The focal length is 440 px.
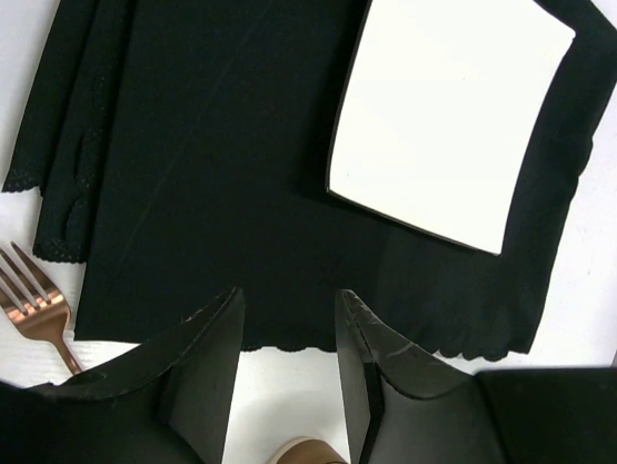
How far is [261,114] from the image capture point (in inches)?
10.74

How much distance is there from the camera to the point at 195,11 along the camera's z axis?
0.240 metres

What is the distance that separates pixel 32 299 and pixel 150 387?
0.199 metres

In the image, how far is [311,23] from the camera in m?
0.278

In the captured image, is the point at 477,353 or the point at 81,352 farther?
the point at 477,353

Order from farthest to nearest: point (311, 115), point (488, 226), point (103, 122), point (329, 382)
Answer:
point (488, 226) > point (329, 382) > point (311, 115) > point (103, 122)

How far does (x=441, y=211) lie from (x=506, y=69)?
0.432ft

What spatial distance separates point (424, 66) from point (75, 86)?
0.225 m

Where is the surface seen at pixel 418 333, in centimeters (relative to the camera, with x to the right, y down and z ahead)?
(9.8, 9.0, 38.4)

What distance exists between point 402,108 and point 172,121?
0.518ft

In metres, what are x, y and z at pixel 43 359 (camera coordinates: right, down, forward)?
(-0.146, 0.071, 0.236)

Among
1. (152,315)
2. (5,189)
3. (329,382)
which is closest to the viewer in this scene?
(5,189)

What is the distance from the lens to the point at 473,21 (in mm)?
331

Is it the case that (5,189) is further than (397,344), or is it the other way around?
(5,189)

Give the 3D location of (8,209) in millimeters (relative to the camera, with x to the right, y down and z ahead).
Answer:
(-149, -11, 216)

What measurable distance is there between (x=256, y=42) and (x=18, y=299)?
194mm

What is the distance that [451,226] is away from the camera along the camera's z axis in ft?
1.169

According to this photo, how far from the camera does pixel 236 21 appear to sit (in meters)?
0.254

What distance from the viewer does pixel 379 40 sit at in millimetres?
287

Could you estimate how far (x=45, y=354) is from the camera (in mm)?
236

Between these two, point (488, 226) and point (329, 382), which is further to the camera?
point (488, 226)

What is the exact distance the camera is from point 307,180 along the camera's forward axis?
0.298 metres

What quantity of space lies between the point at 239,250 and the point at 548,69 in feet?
1.041
